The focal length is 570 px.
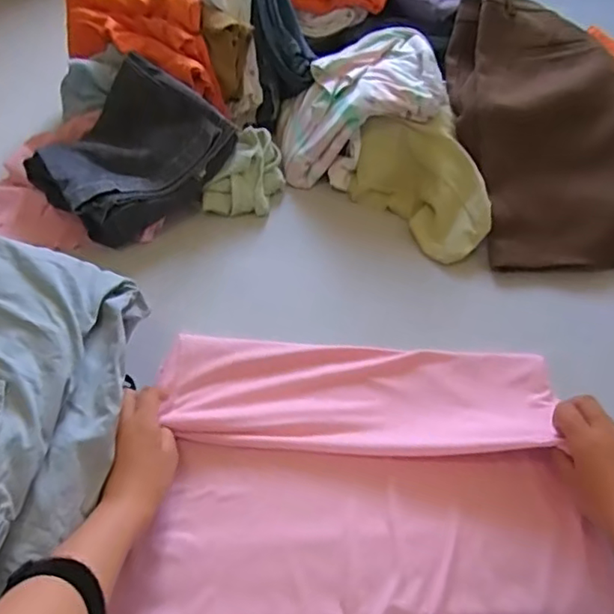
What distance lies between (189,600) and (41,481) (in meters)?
0.172

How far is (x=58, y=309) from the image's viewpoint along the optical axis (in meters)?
0.511

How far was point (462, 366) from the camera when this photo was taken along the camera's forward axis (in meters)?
0.627

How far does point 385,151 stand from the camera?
765 mm

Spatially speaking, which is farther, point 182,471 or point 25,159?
point 25,159

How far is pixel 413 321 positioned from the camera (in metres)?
0.721

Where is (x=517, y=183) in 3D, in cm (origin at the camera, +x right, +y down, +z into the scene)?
(26.9, -15.8, 72.8)

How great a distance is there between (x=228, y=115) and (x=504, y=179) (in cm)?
39.6

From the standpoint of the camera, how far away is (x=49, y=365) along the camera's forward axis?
0.478 m

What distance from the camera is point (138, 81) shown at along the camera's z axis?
74.6cm

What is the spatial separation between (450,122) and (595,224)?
0.746 feet

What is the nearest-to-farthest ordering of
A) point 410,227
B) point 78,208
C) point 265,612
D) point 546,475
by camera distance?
1. point 265,612
2. point 546,475
3. point 78,208
4. point 410,227

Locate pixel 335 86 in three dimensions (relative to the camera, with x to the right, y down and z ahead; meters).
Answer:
(0.037, -0.294, 0.760)

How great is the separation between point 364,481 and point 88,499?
0.840ft

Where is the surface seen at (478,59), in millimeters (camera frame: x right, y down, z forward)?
(236, -339, 780)

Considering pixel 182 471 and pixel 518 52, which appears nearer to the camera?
pixel 182 471

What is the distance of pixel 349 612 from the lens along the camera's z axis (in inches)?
19.75

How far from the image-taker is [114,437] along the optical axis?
0.506 metres

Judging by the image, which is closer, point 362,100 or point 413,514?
point 413,514

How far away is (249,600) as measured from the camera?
0.510 m

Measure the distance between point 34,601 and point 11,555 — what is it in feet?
0.318

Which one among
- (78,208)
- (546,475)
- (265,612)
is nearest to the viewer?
(265,612)

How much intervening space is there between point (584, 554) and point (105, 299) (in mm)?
504
